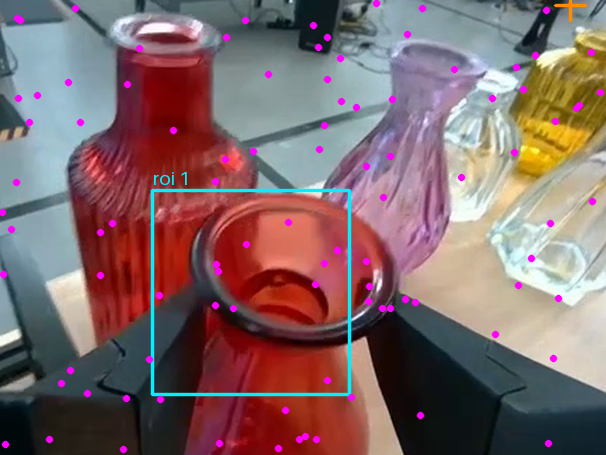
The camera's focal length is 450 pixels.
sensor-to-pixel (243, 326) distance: 8.2 centimetres
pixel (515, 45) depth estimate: 389.3 centimetres
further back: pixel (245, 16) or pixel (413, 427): pixel (245, 16)
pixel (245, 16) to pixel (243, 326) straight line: 402.2 centimetres
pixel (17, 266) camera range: 16.2 centimetres
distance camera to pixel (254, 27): 353.8 centimetres
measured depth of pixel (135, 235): 12.3 centimetres
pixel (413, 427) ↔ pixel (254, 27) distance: 383.4 centimetres
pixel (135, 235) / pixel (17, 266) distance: 7.5 centimetres
